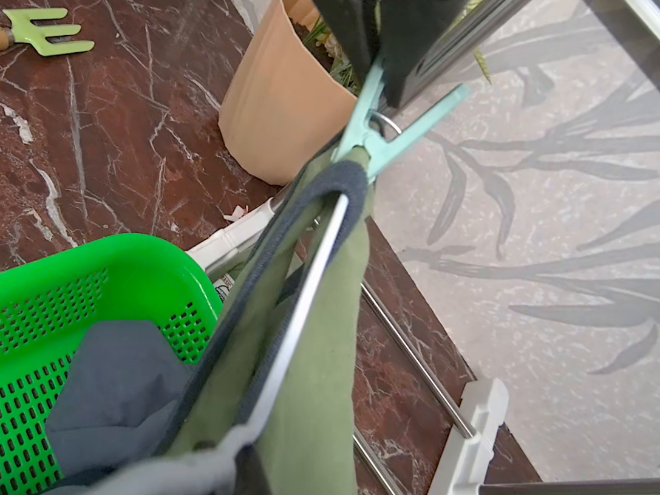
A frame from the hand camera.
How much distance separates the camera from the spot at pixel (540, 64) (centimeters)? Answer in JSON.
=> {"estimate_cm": 58.2}
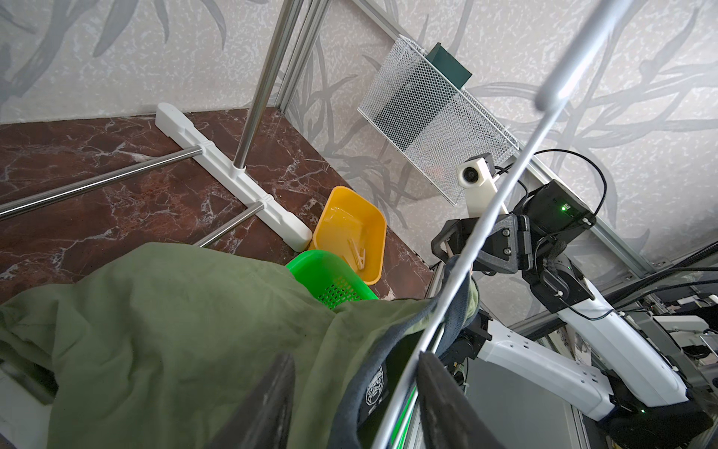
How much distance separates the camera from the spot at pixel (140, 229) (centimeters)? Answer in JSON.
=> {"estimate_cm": 38.8}
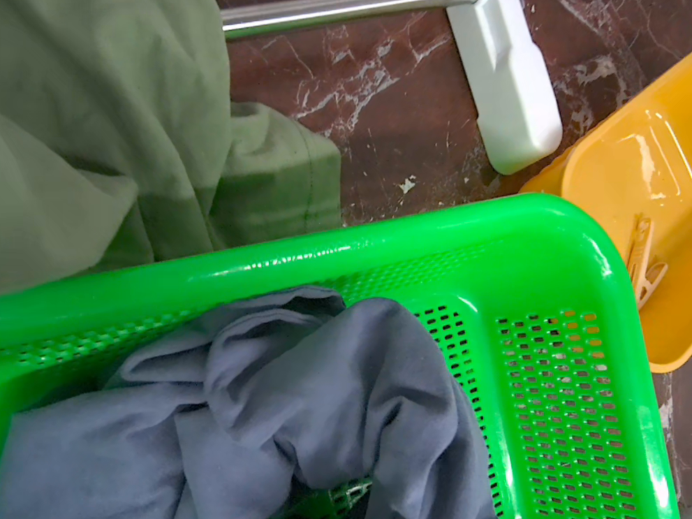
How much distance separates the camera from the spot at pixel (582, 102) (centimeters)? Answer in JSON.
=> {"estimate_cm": 42.4}
